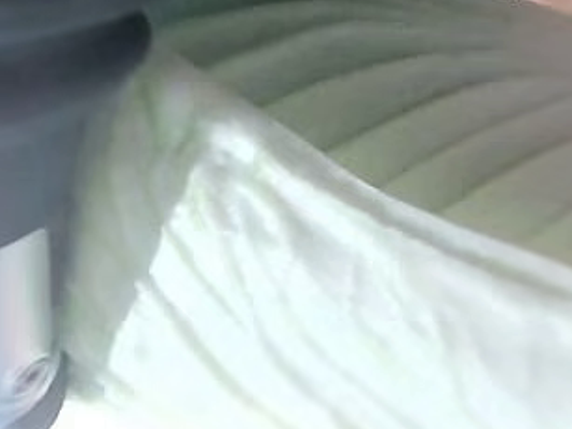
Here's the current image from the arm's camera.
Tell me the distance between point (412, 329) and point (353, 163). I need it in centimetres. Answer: Approximately 2.4 cm.
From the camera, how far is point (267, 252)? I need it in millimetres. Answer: Depth: 80 mm.
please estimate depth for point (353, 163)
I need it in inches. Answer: About 3.1 in from the camera.
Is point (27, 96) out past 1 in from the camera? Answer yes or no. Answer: Yes.
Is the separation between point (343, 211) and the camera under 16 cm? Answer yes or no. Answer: Yes.
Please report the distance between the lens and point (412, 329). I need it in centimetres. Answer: 7.8 cm, roughly.
